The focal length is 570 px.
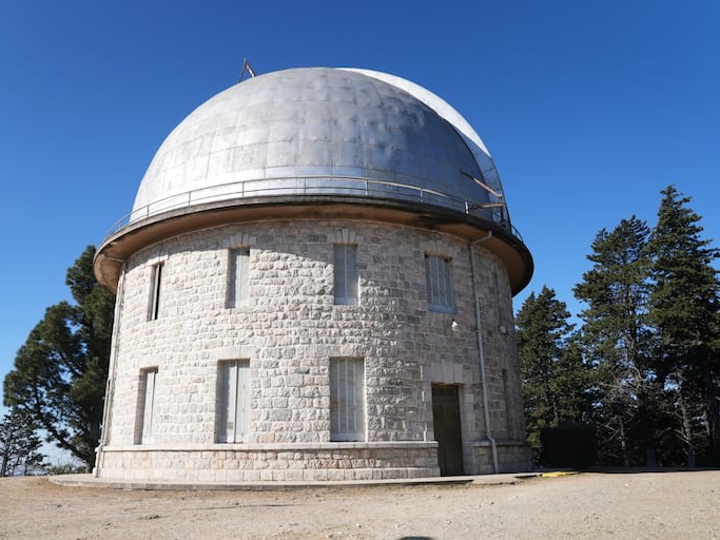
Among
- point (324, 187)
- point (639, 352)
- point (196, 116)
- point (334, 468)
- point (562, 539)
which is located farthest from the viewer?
point (639, 352)

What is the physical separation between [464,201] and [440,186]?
0.85 metres

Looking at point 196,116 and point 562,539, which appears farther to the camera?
point 196,116

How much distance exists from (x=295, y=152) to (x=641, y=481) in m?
11.5

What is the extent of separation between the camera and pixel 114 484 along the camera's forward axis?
12.9 m

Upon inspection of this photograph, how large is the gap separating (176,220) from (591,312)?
85.5 feet

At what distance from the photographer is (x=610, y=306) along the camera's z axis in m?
32.1

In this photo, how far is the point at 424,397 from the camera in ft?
46.0

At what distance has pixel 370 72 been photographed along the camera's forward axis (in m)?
23.4

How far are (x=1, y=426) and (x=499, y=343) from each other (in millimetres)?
26912

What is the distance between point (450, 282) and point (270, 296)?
5.07m

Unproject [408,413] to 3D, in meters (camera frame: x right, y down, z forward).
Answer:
(1.17, 3.48, 13.71)

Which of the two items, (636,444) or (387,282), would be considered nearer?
(387,282)

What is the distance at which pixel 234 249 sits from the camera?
14.8 meters

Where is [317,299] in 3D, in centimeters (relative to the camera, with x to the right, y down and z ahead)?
(-104, 71, 1391)

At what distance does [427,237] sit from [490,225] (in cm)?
193

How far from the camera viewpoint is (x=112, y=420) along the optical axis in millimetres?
16052

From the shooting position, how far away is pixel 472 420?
583 inches

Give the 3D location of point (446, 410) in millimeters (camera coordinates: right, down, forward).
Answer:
(2255, 3675, 14817)

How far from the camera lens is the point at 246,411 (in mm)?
13344

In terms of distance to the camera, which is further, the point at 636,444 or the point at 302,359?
the point at 636,444

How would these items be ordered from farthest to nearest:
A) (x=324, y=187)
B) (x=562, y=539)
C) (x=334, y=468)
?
(x=324, y=187)
(x=334, y=468)
(x=562, y=539)

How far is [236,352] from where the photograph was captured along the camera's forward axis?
1369 cm
